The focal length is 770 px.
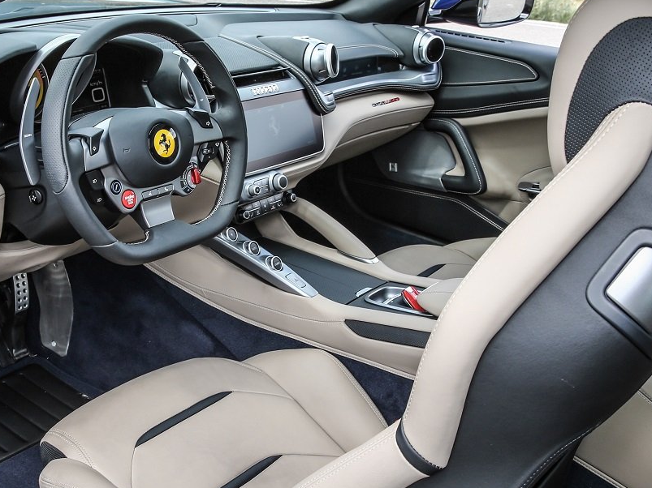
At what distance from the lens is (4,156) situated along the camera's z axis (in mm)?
1552

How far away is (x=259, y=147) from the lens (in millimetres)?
2256

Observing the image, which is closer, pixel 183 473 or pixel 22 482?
pixel 183 473

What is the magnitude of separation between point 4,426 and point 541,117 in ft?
6.48

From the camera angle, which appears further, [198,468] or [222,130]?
[222,130]

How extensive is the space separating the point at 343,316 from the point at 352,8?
58.6 inches

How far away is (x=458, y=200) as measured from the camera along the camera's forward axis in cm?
289

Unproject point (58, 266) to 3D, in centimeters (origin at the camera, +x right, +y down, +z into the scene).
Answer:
(-82, 7, 228)

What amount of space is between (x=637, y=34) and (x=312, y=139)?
5.28 feet

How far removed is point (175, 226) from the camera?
1616mm

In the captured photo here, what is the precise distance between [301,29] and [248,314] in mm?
1037

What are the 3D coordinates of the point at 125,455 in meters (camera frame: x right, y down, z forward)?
(-0.38, 0.41, 1.43)

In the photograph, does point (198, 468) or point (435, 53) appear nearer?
point (198, 468)

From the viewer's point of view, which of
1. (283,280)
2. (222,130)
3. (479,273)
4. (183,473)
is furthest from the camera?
(283,280)

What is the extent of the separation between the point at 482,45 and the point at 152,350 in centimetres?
162

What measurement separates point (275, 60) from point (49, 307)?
1040 mm

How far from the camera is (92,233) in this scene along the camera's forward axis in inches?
55.6

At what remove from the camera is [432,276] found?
2.37 m

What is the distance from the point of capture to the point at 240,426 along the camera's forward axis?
1.55 metres

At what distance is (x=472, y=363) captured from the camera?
0.84 m

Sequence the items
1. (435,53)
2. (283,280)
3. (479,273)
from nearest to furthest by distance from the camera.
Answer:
(479,273), (283,280), (435,53)

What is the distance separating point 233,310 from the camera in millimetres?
2207

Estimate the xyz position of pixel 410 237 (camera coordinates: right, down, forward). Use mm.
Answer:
(312, -24, 2987)
